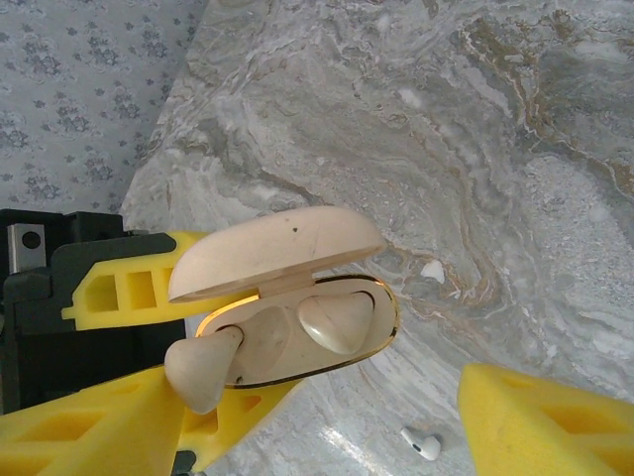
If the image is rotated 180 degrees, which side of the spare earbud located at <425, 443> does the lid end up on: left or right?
right
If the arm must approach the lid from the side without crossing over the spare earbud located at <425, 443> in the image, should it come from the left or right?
left
